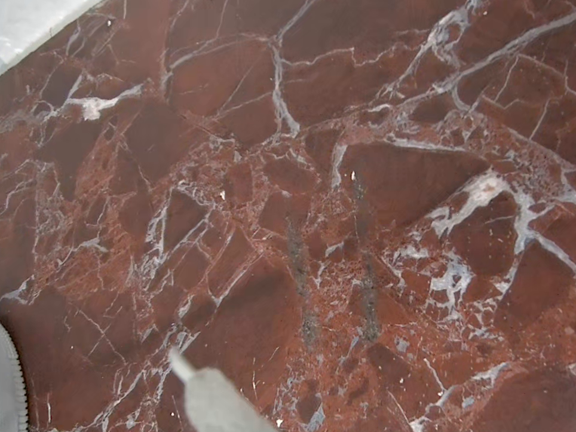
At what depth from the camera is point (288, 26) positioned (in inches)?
13.22

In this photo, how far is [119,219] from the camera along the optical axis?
360 millimetres

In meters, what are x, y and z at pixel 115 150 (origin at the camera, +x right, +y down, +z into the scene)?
(-0.143, -0.049, 0.381)

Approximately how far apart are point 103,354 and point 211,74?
22.4 centimetres

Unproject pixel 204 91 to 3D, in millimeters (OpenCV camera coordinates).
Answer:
(-64, -93, 356)

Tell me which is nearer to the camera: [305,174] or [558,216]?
[558,216]

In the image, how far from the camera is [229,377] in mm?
279

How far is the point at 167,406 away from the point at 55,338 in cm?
12.2

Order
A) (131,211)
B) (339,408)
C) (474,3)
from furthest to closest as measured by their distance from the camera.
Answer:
1. (131,211)
2. (474,3)
3. (339,408)

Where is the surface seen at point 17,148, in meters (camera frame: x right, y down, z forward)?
(-0.248, -0.056, 0.437)

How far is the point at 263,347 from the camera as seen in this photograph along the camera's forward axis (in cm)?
27.4

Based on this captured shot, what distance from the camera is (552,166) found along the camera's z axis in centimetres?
22.3

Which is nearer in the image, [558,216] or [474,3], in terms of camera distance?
[558,216]

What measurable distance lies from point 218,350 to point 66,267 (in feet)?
0.539

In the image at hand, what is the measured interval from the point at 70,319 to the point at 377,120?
0.284m

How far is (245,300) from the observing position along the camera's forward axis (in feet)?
0.951

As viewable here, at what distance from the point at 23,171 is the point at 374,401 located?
377mm

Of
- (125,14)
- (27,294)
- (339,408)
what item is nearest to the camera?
(339,408)

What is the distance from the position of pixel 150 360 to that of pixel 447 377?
0.214 metres

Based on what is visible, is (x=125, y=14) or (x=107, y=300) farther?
(x=125, y=14)

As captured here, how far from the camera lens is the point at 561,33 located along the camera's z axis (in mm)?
241

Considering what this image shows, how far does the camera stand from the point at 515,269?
217 mm

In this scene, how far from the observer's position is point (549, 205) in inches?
8.56
